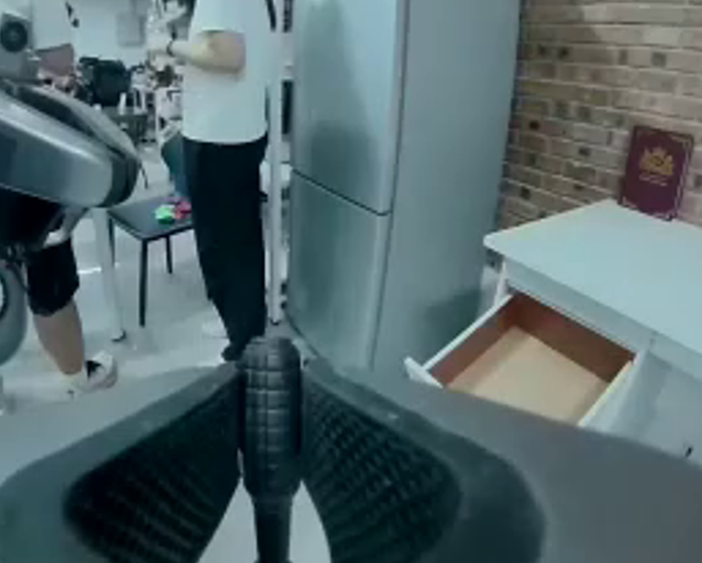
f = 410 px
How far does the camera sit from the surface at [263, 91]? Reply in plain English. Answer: Measured from the camera, the surface at [263, 91] is 1.007 m away.
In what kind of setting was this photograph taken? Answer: It was taken indoors, in a cluttered room with a pale floor and a brick-patterned wall.
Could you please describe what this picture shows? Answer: A gripper holds a dark object with a grid-textured handle in a room containing a tall refrigerator, a white piece of furniture with an open drawer, and people standing in the background.
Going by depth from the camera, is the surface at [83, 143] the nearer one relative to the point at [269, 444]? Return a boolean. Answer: false
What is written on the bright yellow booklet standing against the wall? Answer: The booklet is dark red, not yellow.
